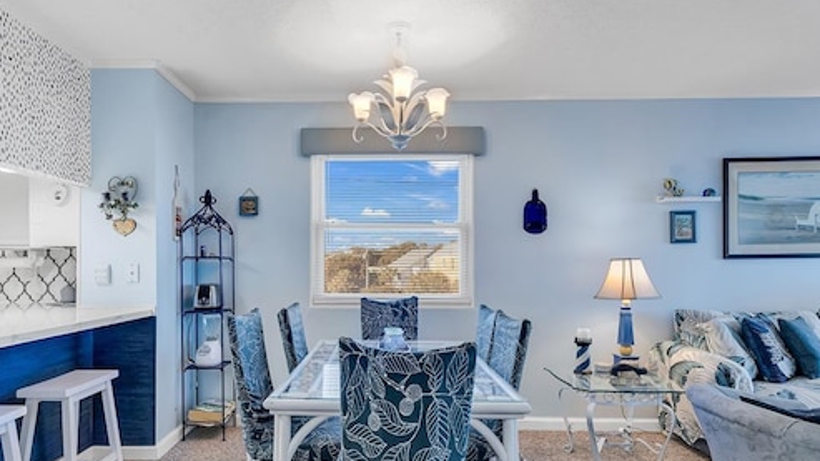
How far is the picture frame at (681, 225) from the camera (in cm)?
402.7
